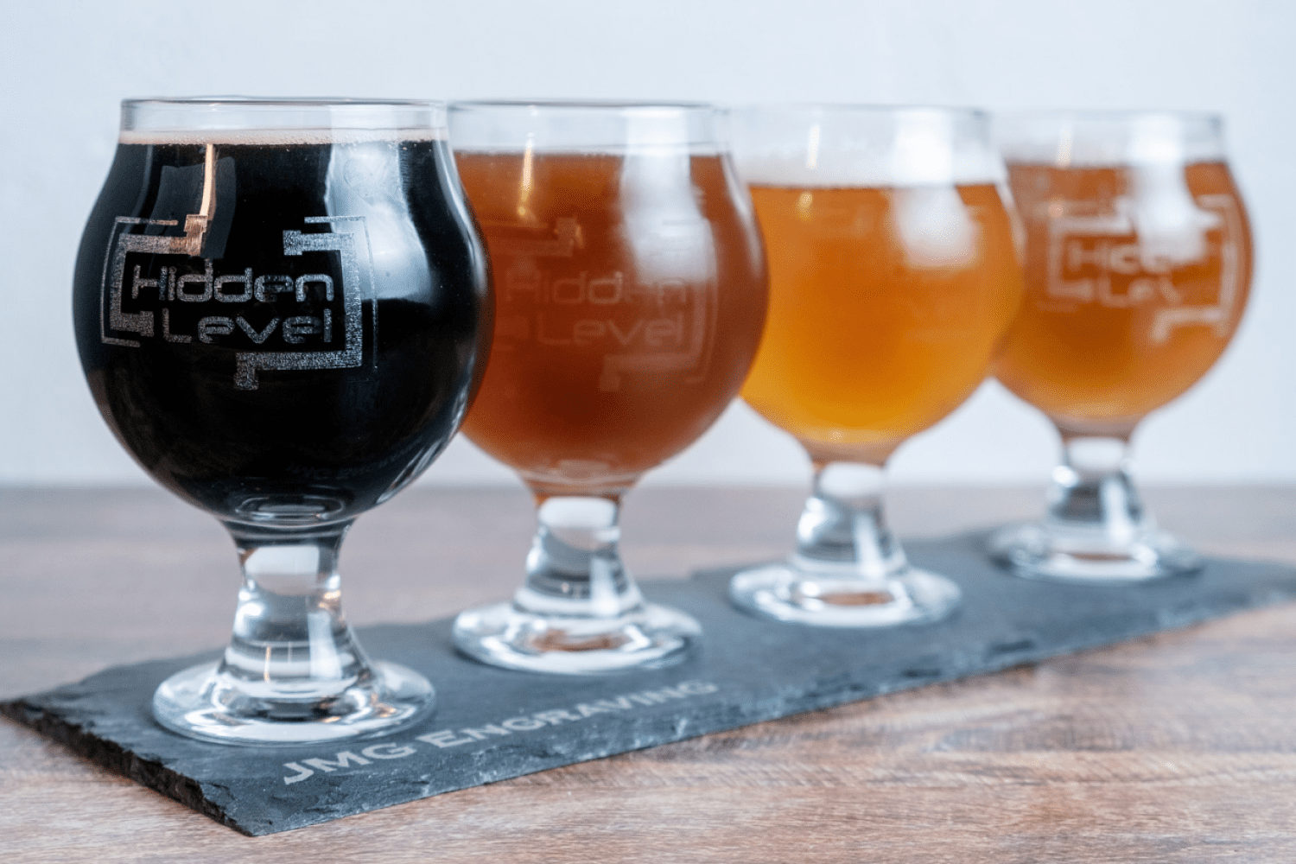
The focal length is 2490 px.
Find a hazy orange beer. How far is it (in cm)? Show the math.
Position in the image: (603, 347)
Edge pixels: (575, 670), (619, 106)
Size in the image = sqrt((619 - 575)^2 + (670 - 106)^2) = 566 px
Physical size ≈ 10.4 cm
Depth = focal length * physical size / size in the image = 2490 * 10.4 / 566 = 45.8 cm
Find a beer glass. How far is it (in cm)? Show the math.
Position in the image: (285, 368)
Edge pixels: (275, 104), (290, 741)
Size in the image = sqrt((290 - 275)^2 + (741 - 104)^2) = 637 px
Physical size ≈ 10.4 cm
Depth = focal length * physical size / size in the image = 2490 * 10.4 / 637 = 40.7 cm
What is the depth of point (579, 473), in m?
0.476
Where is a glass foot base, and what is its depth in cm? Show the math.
Position in the image: (285, 716)
Edge pixels: (153, 711), (433, 706)
Size in the image = sqrt((433 - 153)^2 + (711 - 706)^2) = 280 px
Physical size ≈ 4.8 cm
Depth = focal length * physical size / size in the image = 2490 * 4.8 / 280 = 42.7 cm
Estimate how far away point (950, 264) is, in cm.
50.2
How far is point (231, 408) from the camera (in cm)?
40.1
